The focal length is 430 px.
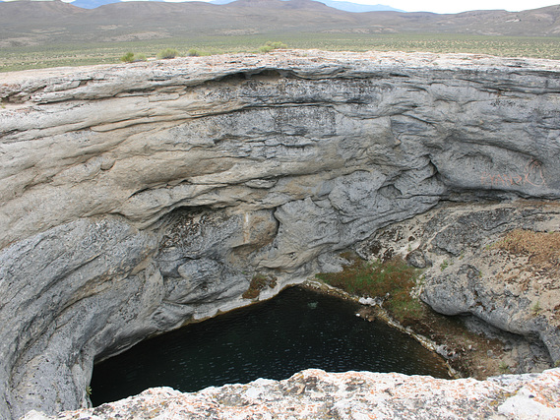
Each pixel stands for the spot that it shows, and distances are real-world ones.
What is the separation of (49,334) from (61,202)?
6378 mm

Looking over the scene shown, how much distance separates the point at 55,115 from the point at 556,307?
26.7m

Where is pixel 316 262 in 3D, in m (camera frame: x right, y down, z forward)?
(2.77, 3.95, 32.72)

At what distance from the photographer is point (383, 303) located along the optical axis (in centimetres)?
2920

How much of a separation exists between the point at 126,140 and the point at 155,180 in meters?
2.75

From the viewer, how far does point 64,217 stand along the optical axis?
21.3 m

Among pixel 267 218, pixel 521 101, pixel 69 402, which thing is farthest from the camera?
pixel 267 218

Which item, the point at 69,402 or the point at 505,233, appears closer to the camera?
the point at 69,402

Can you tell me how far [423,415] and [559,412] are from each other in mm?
3260

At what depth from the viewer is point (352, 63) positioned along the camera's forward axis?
2577 centimetres

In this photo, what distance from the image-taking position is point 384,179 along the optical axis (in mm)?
30363

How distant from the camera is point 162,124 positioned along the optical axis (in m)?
23.5

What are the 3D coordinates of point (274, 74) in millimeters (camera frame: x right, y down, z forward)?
(-341, -7993, 25471)

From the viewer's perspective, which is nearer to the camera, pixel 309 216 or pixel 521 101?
pixel 521 101

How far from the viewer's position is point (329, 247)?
32258 mm

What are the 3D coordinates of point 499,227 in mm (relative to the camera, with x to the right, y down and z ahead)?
(14345, 1157, 27896)

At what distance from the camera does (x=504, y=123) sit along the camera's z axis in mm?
25961

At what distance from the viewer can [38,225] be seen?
20.3 meters

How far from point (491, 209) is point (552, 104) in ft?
24.9

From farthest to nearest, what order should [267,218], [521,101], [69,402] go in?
[267,218] > [521,101] > [69,402]

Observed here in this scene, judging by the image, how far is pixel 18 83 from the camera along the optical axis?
70.6ft

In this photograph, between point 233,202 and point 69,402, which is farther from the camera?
point 233,202

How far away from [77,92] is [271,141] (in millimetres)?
10668
